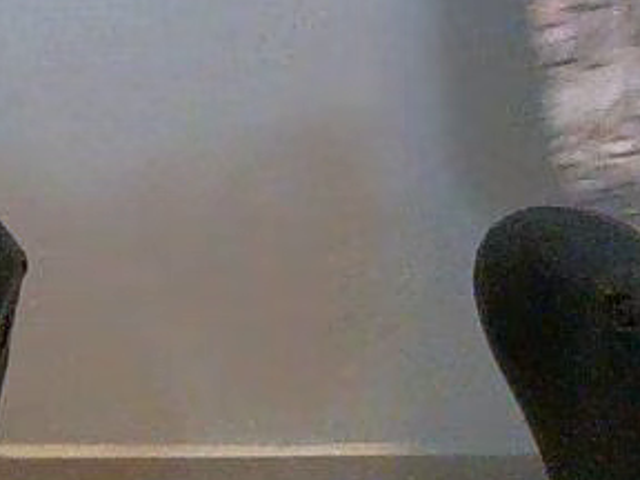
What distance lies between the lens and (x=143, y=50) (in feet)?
1.67

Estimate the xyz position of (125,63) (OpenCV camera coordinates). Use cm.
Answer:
(-11.5, -10.4, 51.5)

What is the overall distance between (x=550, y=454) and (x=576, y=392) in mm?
11

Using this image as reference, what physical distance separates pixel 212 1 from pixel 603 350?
43.5 cm

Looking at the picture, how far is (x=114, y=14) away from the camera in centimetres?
49.3

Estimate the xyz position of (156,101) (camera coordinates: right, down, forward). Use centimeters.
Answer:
(-9.9, -8.4, 53.3)

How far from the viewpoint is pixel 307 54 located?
1.670ft

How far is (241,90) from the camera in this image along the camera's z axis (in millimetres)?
527

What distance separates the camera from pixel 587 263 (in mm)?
89

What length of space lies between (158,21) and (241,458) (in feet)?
1.46

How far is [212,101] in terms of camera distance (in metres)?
0.53

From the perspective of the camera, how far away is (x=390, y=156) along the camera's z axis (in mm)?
557

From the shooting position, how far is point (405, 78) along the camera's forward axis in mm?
517

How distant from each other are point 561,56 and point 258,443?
1.833 feet

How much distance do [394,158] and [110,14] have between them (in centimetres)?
19.2

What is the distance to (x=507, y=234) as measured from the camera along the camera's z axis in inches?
4.06

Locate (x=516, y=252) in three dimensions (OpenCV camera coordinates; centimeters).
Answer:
(2.0, 0.1, 10.1)
